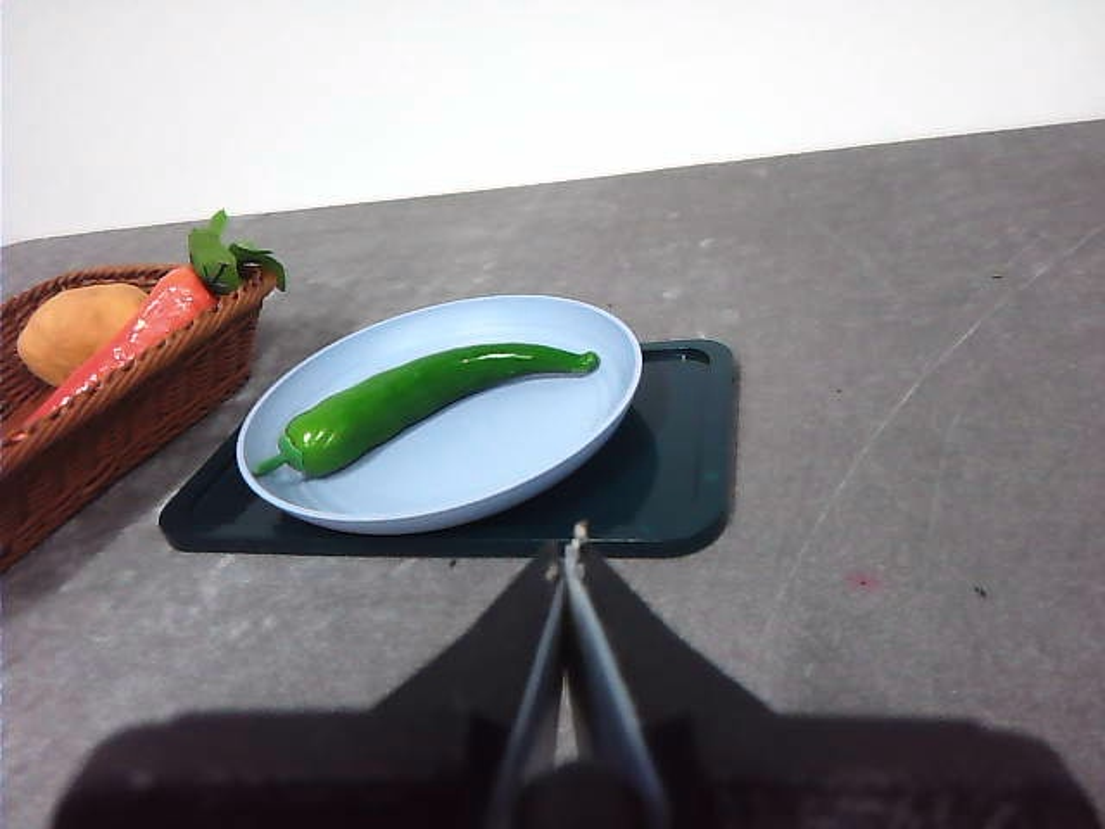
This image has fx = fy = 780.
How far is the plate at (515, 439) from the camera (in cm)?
35.6
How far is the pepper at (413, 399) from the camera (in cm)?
39.0
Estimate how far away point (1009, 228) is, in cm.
48.5
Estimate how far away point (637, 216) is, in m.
0.626
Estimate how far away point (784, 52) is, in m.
0.643
